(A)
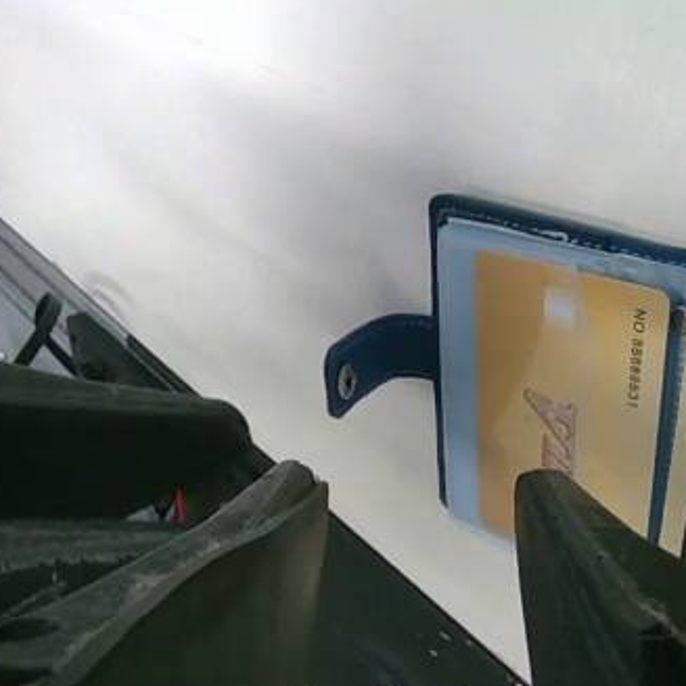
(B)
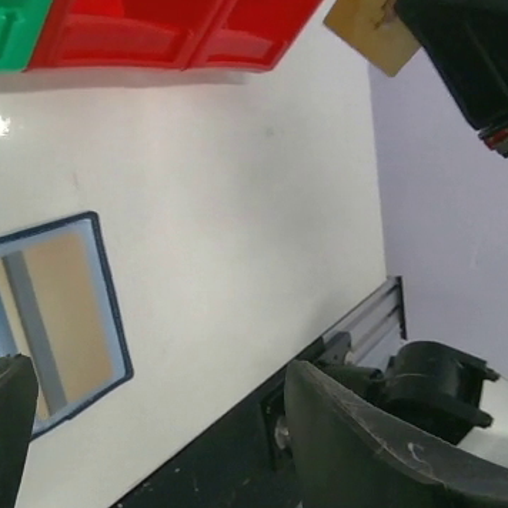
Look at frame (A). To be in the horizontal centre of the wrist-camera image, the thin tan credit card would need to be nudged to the left.
